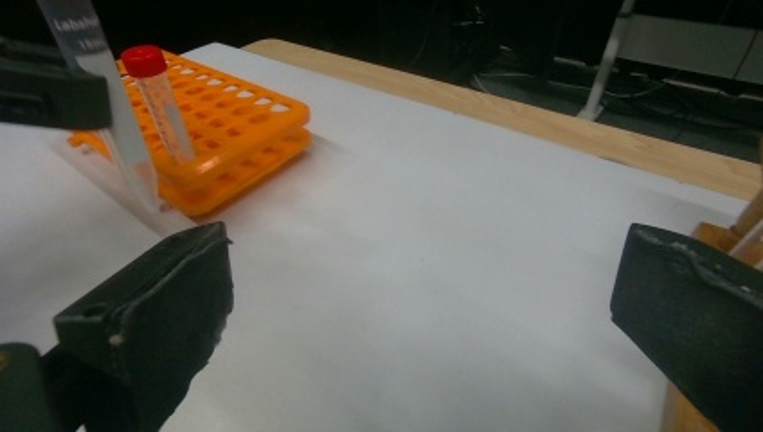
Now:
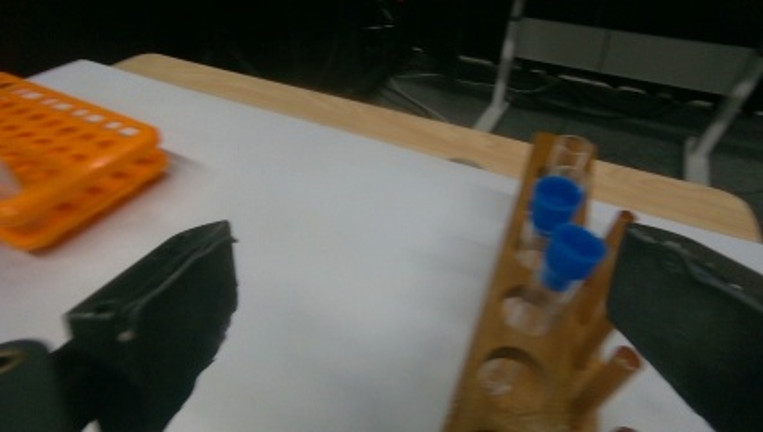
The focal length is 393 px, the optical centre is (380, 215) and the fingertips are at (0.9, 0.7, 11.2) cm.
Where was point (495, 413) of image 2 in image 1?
out of view
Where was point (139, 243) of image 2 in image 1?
[289, 219]
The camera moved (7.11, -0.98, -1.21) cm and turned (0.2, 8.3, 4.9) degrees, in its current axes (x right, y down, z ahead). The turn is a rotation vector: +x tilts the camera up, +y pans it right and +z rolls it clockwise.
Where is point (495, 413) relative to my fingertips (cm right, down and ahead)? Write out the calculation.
Match in image 1: out of view, so can't triangulate
Depth: about 12.3 cm
Right of the camera = (x - centre x) * depth / focal length = (495 - 380) * 12.3 / 393 = 3.6 cm
Down from the camera = (y - centre y) * depth / focal length = (413 - 215) * 12.3 / 393 = 6.2 cm
From the fingertips = (right, down, depth) - fingertips = (3.6, 6.2, 12.3) - (0.9, 0.7, 11.2) = (2.7, 5.5, 1.1) cm
Would the fingertips close on that exact spot? no
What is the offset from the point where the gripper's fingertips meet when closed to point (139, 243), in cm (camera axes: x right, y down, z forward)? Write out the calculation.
Match in image 1: (289, 219)
Lens distortion: small
Corrected for the turn = (289, 219) rotated by (-0.2, -8.3, -4.9) degrees = (227, 231)
Disparity in x = 227 - 139 = 88 px
Pixels from centre = 227 - 380 = -153 px
Depth = (focal length * move right - pixels from centre * move ahead) / disparity = (393 * 7.11 - (-153) * (-1.21)) / 88 = (2794.23 - 185.13) / 88 = 2609.1 / 88 = 29.6 cm
Right of the camera: about -18.4 cm
Down from the camera: about 2.2 cm
From the fingertips = (right, down, depth) - fingertips = (-18.4, 2.2, 29.6) - (0.9, 0.7, 11.2) = (-19.3, 1.5, 18.4) cm
Would the fingertips close on that exact spot? no
